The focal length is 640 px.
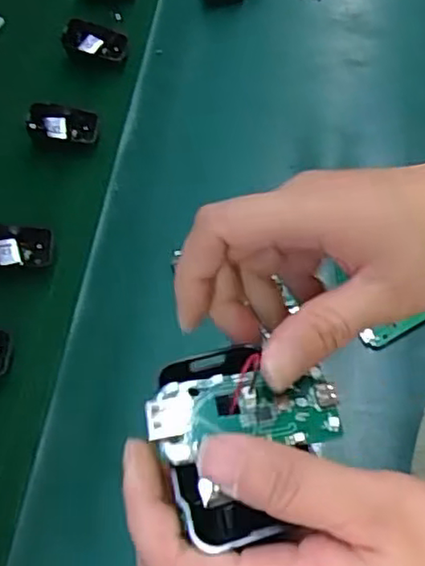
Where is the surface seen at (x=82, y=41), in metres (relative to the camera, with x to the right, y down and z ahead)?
(-0.150, -0.280, 0.749)

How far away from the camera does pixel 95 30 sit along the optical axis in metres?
0.746

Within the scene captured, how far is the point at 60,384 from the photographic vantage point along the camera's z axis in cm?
54.8

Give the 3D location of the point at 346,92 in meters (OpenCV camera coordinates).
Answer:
(0.145, -0.207, 0.676)

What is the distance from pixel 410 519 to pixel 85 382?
41.0 centimetres

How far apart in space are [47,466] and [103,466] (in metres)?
0.043

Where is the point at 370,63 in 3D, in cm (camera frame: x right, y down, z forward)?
(17.8, -24.8, 69.8)

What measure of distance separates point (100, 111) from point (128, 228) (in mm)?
160

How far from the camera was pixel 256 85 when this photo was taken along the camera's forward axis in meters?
0.688

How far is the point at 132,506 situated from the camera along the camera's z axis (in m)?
0.204

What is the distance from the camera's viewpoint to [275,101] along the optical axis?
0.678 metres

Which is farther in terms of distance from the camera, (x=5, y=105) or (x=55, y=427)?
(x=5, y=105)

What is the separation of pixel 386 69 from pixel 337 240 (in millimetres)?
544

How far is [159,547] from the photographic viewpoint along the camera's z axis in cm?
19.5

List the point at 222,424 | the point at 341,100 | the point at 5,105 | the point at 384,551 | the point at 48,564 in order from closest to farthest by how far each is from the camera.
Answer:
the point at 384,551 < the point at 222,424 < the point at 48,564 < the point at 341,100 < the point at 5,105

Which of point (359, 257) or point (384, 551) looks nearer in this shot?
point (384, 551)

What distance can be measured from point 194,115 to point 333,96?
5.99 inches

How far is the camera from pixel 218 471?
0.632 feet

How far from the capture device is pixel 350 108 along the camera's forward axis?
0.666 metres

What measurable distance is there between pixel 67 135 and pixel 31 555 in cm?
40.8

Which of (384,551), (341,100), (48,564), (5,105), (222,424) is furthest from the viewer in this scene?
(5,105)

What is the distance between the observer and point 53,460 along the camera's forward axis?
53.6 centimetres

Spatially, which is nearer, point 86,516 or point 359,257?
point 359,257
